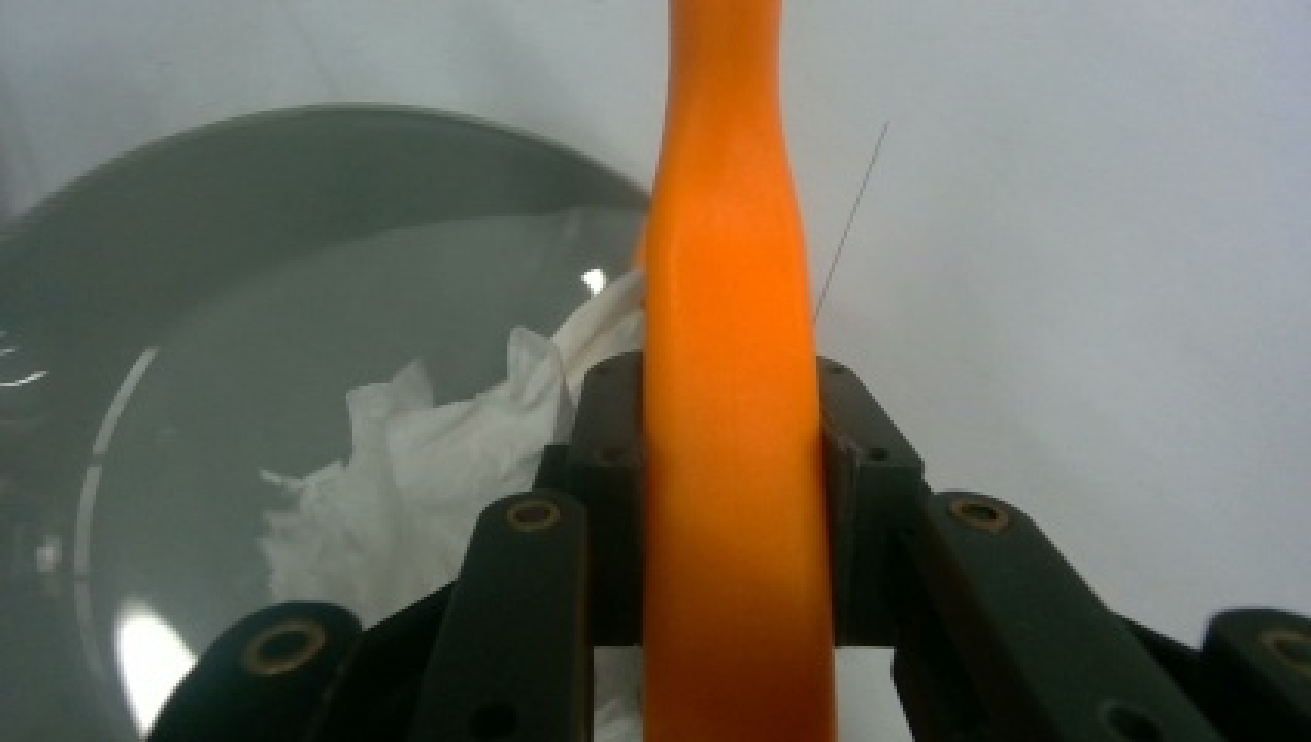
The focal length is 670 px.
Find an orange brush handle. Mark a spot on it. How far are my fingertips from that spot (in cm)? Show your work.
Where the fingertips would meet: pixel (707, 422), depth ≈ 11.2 cm
Orange brush handle: pixel (740, 607), depth ≈ 7.8 cm
Ahead = object depth − fingertip depth = 7.8 − 11.2 = -3.4 cm
Right of the fingertips ≈ 0.1 cm
Down from the fingertips ≈ 1.9 cm
Distance = √(ahead² + right² + down²) = √((-3.4)² + 0.1² + 1.9²) = 3.9 cm
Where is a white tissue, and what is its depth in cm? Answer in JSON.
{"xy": [366, 542], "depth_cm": 15.3}
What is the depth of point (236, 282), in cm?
18.1
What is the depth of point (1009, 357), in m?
0.155
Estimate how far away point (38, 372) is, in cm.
17.8
